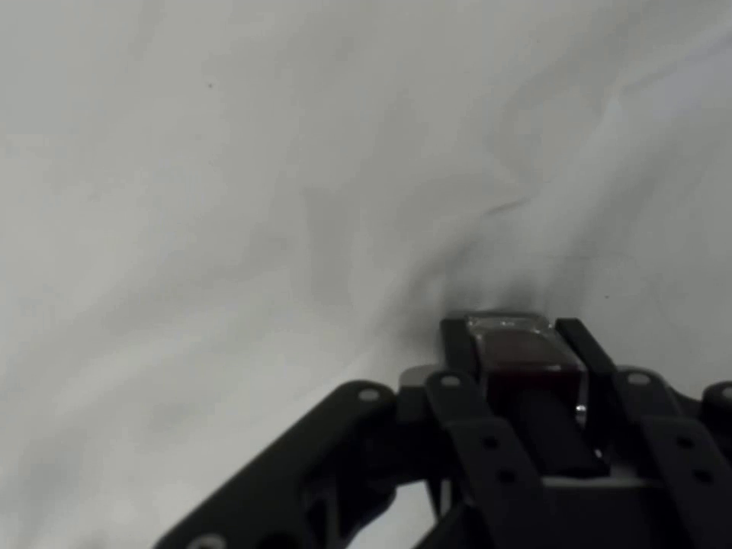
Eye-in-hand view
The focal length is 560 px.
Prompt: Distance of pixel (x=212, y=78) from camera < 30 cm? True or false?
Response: True.

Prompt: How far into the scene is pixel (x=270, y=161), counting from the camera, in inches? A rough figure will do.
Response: Roughly 7 in.

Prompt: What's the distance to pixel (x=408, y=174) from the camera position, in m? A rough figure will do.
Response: Roughly 0.17 m.

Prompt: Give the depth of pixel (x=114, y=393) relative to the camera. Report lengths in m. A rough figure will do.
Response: Roughly 0.19 m.

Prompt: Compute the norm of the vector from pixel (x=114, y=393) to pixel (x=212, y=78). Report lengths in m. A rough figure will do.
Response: Roughly 0.11 m.

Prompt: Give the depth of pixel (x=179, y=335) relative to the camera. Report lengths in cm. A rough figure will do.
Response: Roughly 19 cm.

